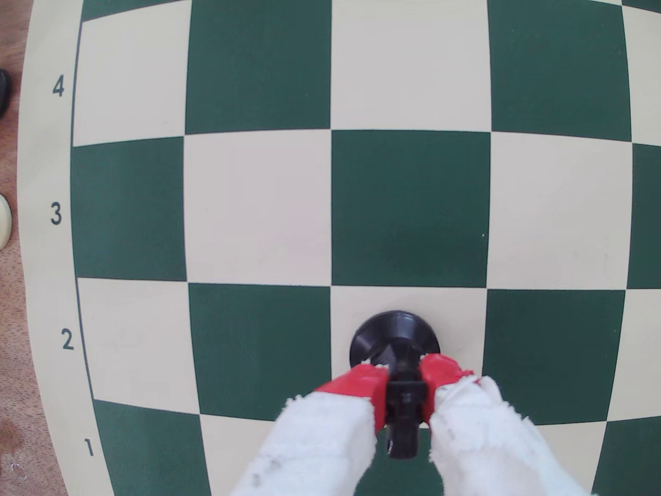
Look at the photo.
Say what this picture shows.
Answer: A gripper with red-tipped fingers and white coverings has hold of a black chess piece over a green and off-white chessboard.
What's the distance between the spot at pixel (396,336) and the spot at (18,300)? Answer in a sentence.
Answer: That's roughly 11.7 cm.
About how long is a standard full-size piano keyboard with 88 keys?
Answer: It is about 1.2 metres long, or roughly 4 feet.
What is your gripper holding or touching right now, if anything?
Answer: A black chess piece.
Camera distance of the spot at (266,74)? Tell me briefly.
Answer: Estimated at 13.1 cm.
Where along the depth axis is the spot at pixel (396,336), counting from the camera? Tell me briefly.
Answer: Looks like 12.7 cm.
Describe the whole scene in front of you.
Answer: You are looking down at a green and off-white chessboard with the numbers 1 to 4 visible along its left border. Your gripper's red tips are around a black chess piece with a round base, near the bottom of the view. At the left edge, parts of a black object and a cream one can be seen on a brown wooden-looking surface beside the board.
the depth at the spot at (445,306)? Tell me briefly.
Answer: About 13.3 cm from the camera.
